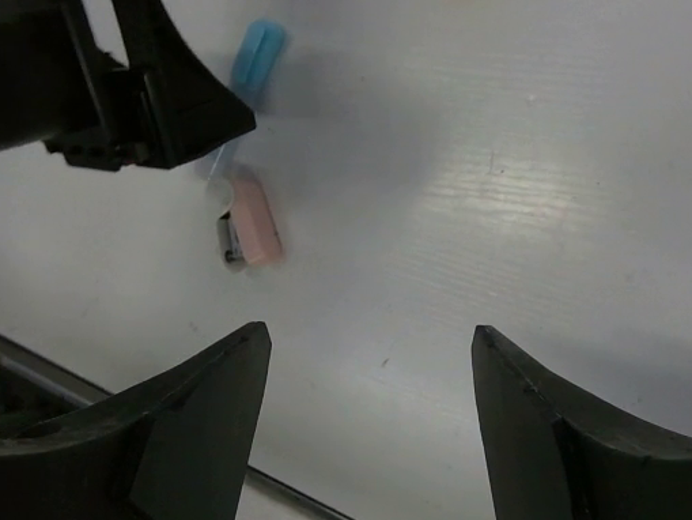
Prompt: In this photo, does point (264,237) lie less than 70cm from the point the shot was taken from?
Options: Yes | No
Response: Yes

Prompt: In terms of depth, which comes first from the camera: point (241,155) or point (630,25)?
Options: point (241,155) | point (630,25)
Response: point (630,25)

Prompt: Looking at this photo, would you say point (271,478) is nearer to the camera than point (581,87)?
Options: Yes | No
Response: No

Prompt: How far apart are point (241,155) and point (59,76) in real space, point to point?
Options: 44.4cm | 14.8cm | 30.8cm | 21.4cm
Response: 14.8cm

Prompt: Estimate the distance from the camera to point (646,349).
Options: 46.8cm | 25.7cm | 155.8cm | 85.4cm
Response: 25.7cm

Prompt: Report the depth value at point (59,76).
Options: 25.3cm | 53.2cm
Response: 25.3cm

